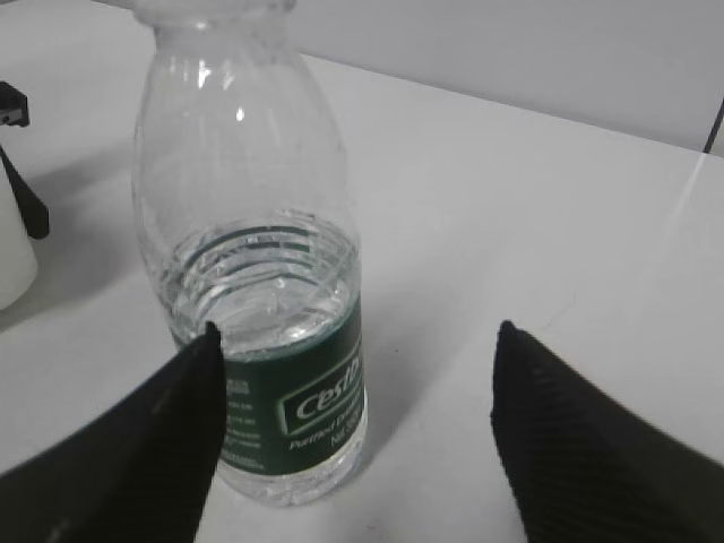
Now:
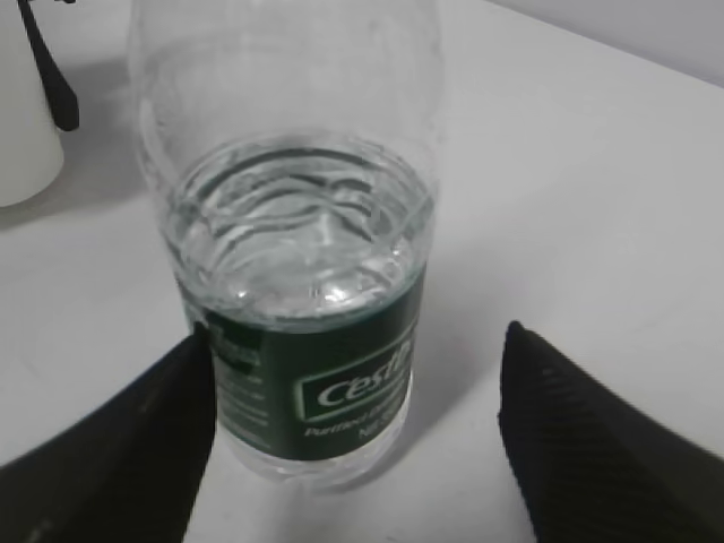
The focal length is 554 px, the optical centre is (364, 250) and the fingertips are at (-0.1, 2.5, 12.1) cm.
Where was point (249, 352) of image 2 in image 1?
[241, 383]
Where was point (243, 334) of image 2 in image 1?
[232, 368]
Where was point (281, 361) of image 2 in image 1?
[264, 385]
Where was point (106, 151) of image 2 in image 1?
[76, 250]
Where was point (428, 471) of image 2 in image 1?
[392, 471]
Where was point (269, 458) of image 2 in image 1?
[263, 478]
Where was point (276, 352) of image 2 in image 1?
[260, 378]
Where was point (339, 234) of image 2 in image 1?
[291, 284]
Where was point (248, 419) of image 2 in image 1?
[243, 445]
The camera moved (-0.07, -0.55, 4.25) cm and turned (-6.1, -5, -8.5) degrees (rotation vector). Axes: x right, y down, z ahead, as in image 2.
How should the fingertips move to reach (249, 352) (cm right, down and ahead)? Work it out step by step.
In image 1: (241, 383)
Lens distortion: small
Corrected for the turn = (241, 383) rotated by (6.1, 5, 8.5) degrees = (279, 305)
Disparity in y = 305 - 352 = -47 px
Pixels from centre = 305 - 250 = 55 px
Depth = (focal length * move down - pixels from centre * move ahead) / disparity = (554 * (-0.55) - 55 * 4.25) / (-47) = (-304.7 - 233.75) / (-47) = -538.45 / (-47) = 11.5 cm
Right of the camera = (x - centre x) * depth / focal length = (249 - 364) * 11.5 / 554 = -2.4 cm
Down from the camera = (y - centre y) * depth / focal length = (352 - 250) * 11.5 / 554 = 2.1 cm
Offset = (right, down, depth) - fingertips = (-2.4, 2.1, 11.5) - (-0.1, 2.5, 12.1) = (-2.3, -0.4, -0.6) cm
If I closed now, would that point be between the fingertips? maybe
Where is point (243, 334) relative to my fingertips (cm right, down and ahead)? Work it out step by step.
In image 1: (232, 368)
Lens distortion: small
Corrected for the turn = (232, 368) rotated by (6.1, 5, 8.5) degrees = (273, 290)
Disparity in y = 290 - 334 = -44 px
Pixels from centre = 290 - 250 = 40 px
Depth = (focal length * move down - pixels from centre * move ahead) / disparity = (554 * (-0.55) - 40 * 4.25) / (-44) = (-304.7 - 170) / (-44) = -474.7 / (-44) = 10.8 cm
Right of the camera = (x - centre x) * depth / focal length = (243 - 364) * 10.8 / 554 = -2.4 cm
Down from the camera = (y - centre y) * depth / focal length = (334 - 250) * 10.8 / 554 = 1.6 cm
Offset = (right, down, depth) - fingertips = (-2.4, 1.6, 10.8) - (-0.1, 2.5, 12.1) = (-2.3, -0.9, -1.3) cm
If I closed now, would that point be between the fingertips? maybe
